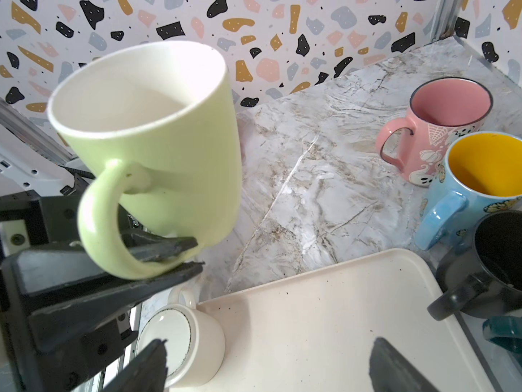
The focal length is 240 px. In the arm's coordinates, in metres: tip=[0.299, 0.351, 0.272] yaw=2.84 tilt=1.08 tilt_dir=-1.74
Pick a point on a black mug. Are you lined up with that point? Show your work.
Black mug: pixel (513, 264)
Spot straight below the gripper: (312, 376)
Gap right in the picture ≈ 0.232 m
Gap up in the picture ≈ 0.092 m
Picture right, in the arm's axes = (cos(yaw), sin(yaw)) = (cos(2.84), sin(2.84)) = (-0.955, 0.297)
Picture up, in the arm's axes = (-sin(yaw), cos(yaw)) = (-0.297, -0.955)
Move = gap right × picture right + gap up × picture up = 0.232 × (-0.955, 0.297) + 0.092 × (-0.297, -0.955) = (-0.249, -0.019) m
New position = tip + move = (0.299, 0.351) + (-0.249, -0.019) = (0.050, 0.332) m
Distance to move = √((-0.249)² + (-0.019)²) = 0.250 m
Lined up (within 0.02 m)? 0.250 ≥ 0.02, so no
